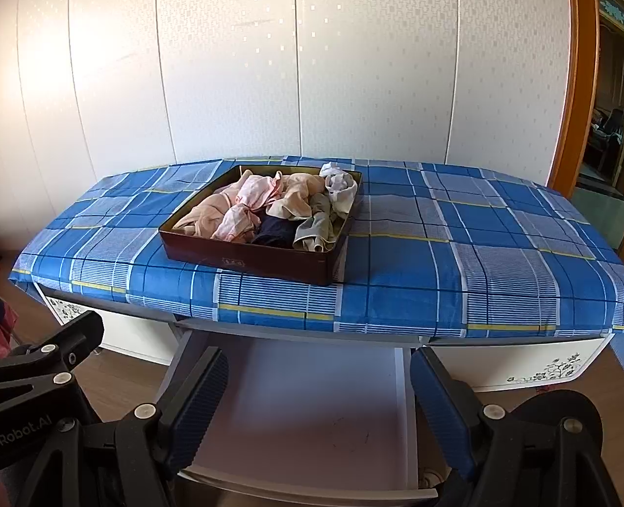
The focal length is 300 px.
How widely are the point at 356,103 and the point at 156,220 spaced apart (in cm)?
52.4

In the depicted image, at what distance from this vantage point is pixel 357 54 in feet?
1.905

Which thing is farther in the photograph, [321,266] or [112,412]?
[112,412]

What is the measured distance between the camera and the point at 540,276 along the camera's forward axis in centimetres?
37.7

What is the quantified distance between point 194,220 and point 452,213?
1.508 ft

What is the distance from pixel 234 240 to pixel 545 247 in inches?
21.15

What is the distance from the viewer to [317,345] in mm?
643

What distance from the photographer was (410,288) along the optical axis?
14.90 inches

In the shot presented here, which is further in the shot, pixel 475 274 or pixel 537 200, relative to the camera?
pixel 537 200

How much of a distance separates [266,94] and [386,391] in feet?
2.387

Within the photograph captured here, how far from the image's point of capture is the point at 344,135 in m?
0.711

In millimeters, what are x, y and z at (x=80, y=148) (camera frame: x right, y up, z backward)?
(-806, 369, -762)

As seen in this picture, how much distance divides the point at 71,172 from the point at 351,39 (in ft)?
3.381

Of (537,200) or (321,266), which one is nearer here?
(321,266)

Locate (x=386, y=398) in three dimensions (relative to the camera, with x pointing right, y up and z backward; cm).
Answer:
(14.5, -28.4, -52.6)

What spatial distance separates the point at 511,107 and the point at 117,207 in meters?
1.019

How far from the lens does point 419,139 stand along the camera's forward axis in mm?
687

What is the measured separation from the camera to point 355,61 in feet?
1.944

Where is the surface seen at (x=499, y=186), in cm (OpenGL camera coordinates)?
(48.3, 17.7, -65.1)

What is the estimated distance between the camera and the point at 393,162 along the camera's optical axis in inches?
28.93

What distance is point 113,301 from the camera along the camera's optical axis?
427 mm

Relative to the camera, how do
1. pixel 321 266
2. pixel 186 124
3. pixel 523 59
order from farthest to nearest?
pixel 186 124 > pixel 523 59 > pixel 321 266

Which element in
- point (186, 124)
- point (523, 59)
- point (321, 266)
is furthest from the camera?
point (186, 124)
